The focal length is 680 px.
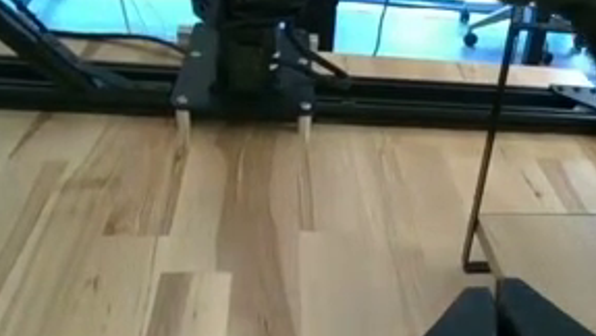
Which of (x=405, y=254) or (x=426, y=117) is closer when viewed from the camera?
(x=405, y=254)

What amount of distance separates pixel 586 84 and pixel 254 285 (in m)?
0.496

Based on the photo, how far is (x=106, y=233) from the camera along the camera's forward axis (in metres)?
0.490

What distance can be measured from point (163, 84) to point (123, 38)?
0.176m

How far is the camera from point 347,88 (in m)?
0.683

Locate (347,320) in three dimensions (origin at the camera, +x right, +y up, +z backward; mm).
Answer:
(32, -96, -421)

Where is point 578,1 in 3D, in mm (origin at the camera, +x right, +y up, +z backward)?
(104, 63, -237)

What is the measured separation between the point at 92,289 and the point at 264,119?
9.70 inches

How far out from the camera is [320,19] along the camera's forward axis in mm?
987

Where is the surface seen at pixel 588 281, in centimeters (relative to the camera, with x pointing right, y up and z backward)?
(17.9, -7.0, -38.8)

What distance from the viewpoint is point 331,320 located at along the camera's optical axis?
16.56 inches

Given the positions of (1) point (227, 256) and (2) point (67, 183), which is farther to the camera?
(2) point (67, 183)

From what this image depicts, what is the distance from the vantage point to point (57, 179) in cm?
54.7

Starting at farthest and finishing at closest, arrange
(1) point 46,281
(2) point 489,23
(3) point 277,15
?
1. (2) point 489,23
2. (3) point 277,15
3. (1) point 46,281

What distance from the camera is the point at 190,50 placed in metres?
0.710

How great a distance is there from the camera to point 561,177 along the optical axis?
23.12 inches

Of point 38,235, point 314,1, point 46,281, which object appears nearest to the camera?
point 46,281

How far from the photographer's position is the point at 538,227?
0.435 m

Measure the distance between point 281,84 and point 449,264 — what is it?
0.264m

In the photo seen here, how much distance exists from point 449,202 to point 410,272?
0.105 meters

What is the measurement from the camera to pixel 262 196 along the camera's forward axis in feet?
1.770

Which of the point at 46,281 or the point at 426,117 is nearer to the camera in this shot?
the point at 46,281

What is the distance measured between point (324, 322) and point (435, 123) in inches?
11.92
